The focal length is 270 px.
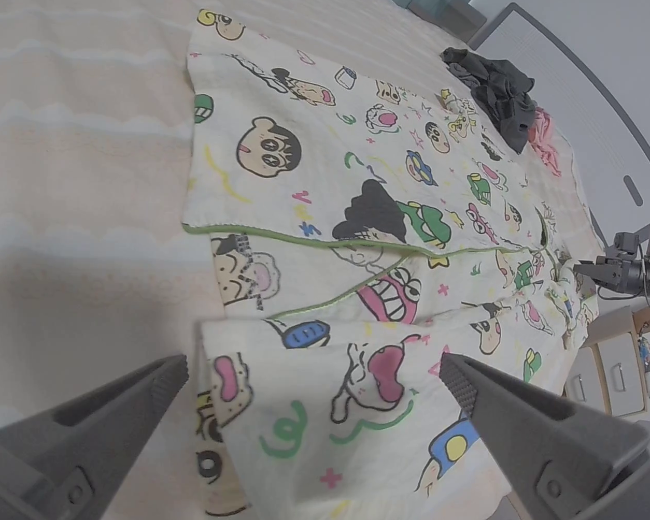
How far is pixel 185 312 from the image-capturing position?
10.8 centimetres

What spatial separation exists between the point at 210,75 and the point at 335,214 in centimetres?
13.6

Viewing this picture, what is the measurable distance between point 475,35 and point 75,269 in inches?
82.52

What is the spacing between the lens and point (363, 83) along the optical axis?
0.894ft

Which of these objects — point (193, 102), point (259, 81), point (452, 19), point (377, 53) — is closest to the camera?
point (193, 102)

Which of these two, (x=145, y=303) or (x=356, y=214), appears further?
(x=356, y=214)

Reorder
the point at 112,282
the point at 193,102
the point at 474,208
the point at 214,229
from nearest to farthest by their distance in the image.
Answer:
the point at 112,282 → the point at 214,229 → the point at 193,102 → the point at 474,208

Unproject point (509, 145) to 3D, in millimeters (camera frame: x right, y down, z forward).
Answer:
(451, -263, 540)

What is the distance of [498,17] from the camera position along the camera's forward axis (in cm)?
105.9

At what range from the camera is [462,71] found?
1.972ft

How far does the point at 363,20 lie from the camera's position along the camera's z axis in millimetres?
446

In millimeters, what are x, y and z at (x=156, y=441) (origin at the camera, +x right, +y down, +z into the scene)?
(-63, 72, 83)

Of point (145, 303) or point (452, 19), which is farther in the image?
point (452, 19)

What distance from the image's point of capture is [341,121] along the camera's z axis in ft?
0.714

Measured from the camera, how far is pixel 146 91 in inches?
5.31

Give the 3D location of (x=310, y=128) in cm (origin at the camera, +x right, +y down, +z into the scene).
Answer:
(-1.0, -9.2, 17.5)

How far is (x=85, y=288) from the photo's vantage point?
0.291ft

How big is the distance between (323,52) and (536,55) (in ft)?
5.285

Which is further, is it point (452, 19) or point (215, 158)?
point (452, 19)

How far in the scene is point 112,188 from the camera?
10.8 cm

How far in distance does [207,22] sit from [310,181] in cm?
18.7

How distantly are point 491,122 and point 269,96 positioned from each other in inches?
25.32

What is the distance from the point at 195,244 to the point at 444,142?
32.4 centimetres
